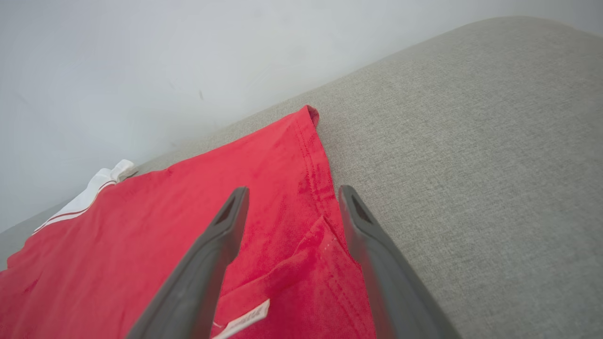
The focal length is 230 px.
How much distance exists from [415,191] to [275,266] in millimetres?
106

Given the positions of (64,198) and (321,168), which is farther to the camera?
(64,198)

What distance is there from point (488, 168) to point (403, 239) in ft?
0.25

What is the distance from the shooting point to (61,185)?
0.51 m

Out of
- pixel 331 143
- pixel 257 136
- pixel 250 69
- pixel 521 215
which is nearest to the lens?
pixel 521 215

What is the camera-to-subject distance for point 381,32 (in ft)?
1.25

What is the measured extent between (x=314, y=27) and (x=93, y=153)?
500mm

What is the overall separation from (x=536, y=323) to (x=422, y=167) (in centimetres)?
10.5

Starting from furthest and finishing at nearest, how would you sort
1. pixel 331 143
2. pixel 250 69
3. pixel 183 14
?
pixel 250 69 → pixel 183 14 → pixel 331 143

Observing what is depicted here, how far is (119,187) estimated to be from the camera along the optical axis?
0.990ft

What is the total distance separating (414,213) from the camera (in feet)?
0.48

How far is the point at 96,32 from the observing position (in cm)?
32.2

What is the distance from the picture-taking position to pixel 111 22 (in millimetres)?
317

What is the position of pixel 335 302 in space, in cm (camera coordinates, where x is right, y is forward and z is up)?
(1.8, 12.2, -6.1)

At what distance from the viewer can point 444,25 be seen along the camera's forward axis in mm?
383

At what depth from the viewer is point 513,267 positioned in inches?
4.50

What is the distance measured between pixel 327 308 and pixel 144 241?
0.19m

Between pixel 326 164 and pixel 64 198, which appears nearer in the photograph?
pixel 326 164

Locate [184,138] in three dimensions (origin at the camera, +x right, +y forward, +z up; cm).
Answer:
(-24.3, 47.4, 10.2)

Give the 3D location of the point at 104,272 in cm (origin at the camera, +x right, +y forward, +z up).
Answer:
(-18.9, 21.4, -8.2)

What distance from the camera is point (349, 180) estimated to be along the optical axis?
180mm

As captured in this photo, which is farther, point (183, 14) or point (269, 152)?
point (183, 14)

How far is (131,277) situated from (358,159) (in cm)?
22.2
